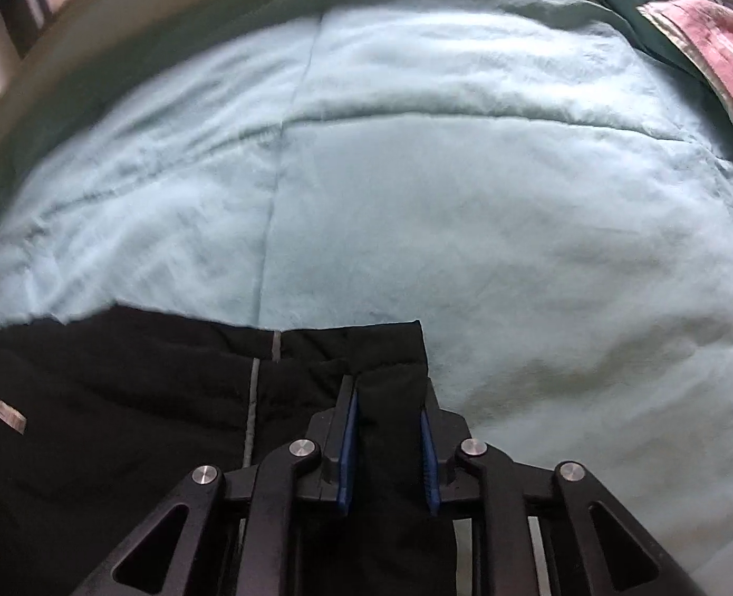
Q: Depth of the surface at (373, 33) from the viewer?
A: It's 23.2cm away.
Q: Depth of the surface at (271, 144) from the viewer?
A: It's 19.9cm away.
Q: Depth of the surface at (597, 351) from the viewer?
A: It's 11.7cm away.
Q: Depth of the surface at (502, 161) from the viewer?
A: It's 16.3cm away.
Q: Depth of the surface at (447, 539) from the viewer?
A: It's 9.5cm away.
